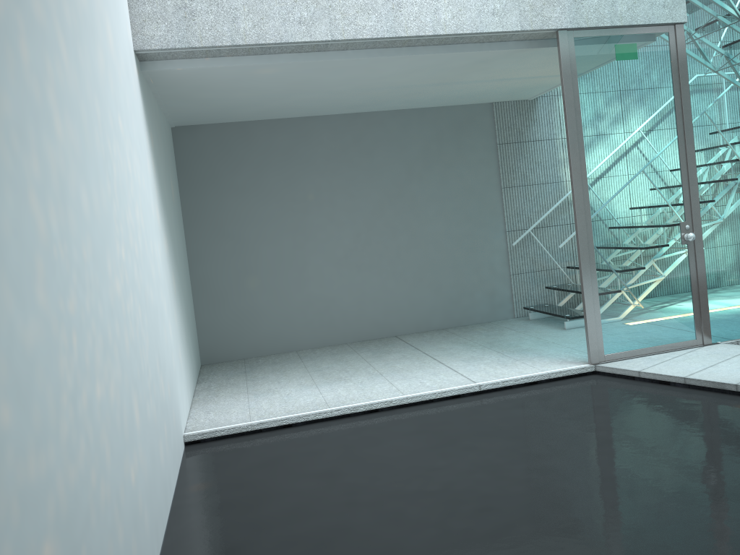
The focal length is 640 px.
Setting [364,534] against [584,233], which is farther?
[584,233]

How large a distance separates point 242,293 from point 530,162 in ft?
9.47

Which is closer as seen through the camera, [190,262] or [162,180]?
[162,180]

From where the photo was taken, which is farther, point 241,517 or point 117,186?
point 241,517

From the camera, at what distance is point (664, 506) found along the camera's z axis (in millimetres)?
2181

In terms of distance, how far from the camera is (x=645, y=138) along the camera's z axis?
399 cm

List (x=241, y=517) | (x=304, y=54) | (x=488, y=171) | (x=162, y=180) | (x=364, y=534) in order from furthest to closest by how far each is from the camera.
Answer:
(x=488, y=171) → (x=162, y=180) → (x=304, y=54) → (x=241, y=517) → (x=364, y=534)

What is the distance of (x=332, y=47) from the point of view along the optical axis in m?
3.68

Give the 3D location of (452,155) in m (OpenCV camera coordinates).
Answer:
(0.74, -0.91, 5.81)

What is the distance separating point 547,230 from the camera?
19.7ft

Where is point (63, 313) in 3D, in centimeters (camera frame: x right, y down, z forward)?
(-67, 13, 141)

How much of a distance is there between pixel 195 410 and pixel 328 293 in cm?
192

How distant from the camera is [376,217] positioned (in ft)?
18.6

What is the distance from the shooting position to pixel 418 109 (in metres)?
5.73

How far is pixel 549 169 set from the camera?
6.00 meters

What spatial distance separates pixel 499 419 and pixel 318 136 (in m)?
3.14

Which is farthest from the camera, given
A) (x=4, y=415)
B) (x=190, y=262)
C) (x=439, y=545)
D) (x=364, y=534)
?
(x=190, y=262)

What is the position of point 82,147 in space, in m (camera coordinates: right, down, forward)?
(-0.81, -0.30, 1.80)

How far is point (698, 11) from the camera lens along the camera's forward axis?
405 cm

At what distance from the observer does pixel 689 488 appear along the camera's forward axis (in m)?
2.30

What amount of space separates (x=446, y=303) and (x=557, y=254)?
1174mm

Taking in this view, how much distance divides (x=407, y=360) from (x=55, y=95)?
345 cm

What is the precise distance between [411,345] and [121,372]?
11.2 ft
